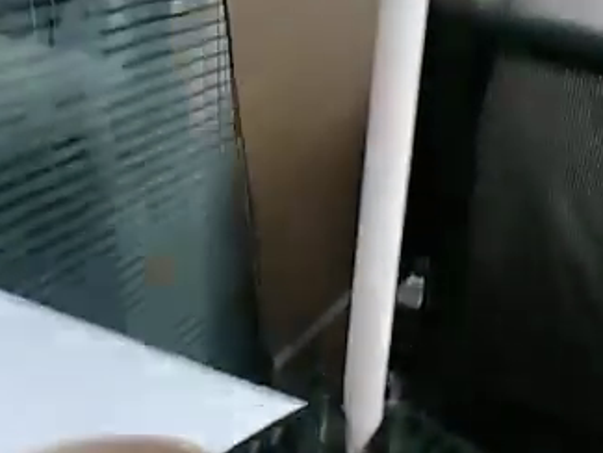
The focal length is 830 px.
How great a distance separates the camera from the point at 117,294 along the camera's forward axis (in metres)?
1.049

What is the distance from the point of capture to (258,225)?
114.5cm

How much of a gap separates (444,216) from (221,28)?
0.492 meters

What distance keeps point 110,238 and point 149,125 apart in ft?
0.472

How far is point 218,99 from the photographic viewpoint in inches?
44.40

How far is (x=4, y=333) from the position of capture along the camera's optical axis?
1.883ft

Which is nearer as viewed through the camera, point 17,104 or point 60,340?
point 60,340

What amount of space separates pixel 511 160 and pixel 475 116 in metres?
0.048

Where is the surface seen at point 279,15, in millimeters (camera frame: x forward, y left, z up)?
(1116, 27, 271)

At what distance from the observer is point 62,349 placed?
56.2 cm

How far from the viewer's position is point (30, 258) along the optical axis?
949 millimetres

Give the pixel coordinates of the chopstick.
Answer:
[396,119]

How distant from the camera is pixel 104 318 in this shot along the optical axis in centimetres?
103.9

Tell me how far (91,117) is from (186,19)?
183 mm

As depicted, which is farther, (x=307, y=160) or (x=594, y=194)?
(x=307, y=160)

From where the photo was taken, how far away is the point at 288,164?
3.861 feet

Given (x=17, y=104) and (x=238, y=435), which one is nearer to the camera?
(x=238, y=435)

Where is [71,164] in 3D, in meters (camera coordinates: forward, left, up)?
(0.976, 0.253, 0.067)
